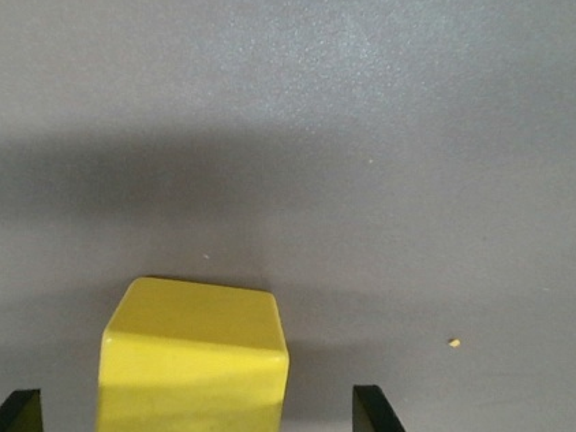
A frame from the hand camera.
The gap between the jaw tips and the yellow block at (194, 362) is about 1.3 in.
